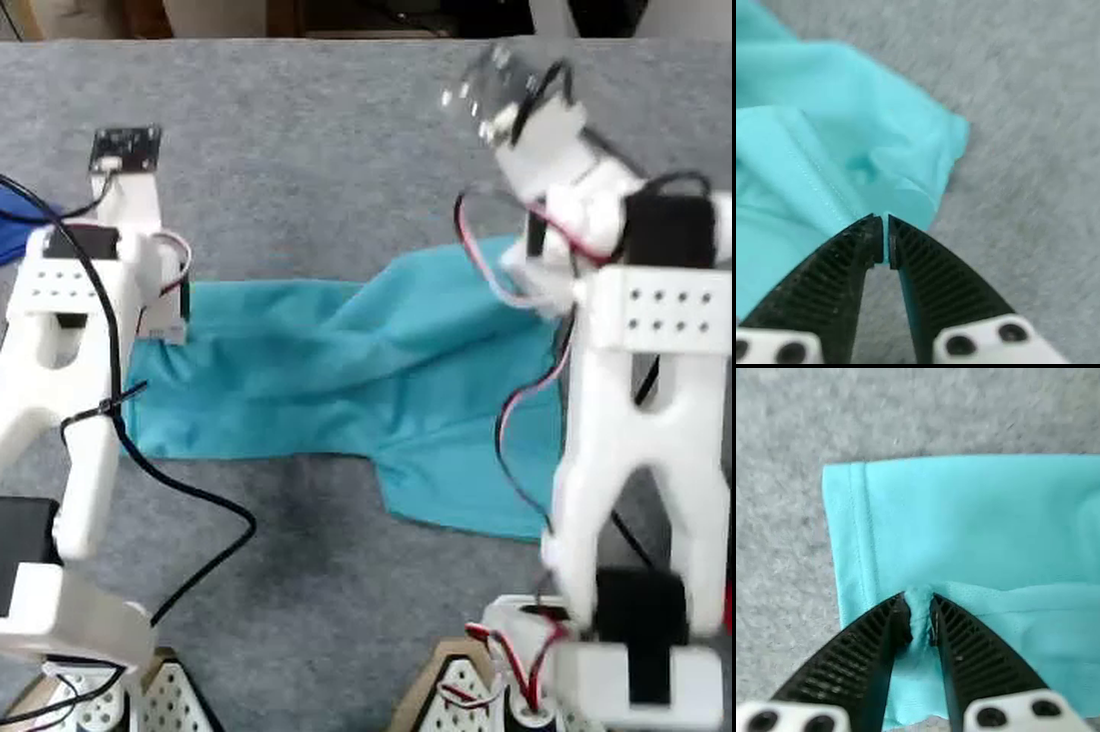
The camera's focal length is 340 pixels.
The z-distance from the camera to the teal shirt at (1017,542) is 15.7 centimetres.
In camera coordinates, the spot at (802,708) has a depth of 7.4 centimetres.
Looking at the spot at (800,679) and the spot at (768,607), the camera sits closer to the spot at (800,679).
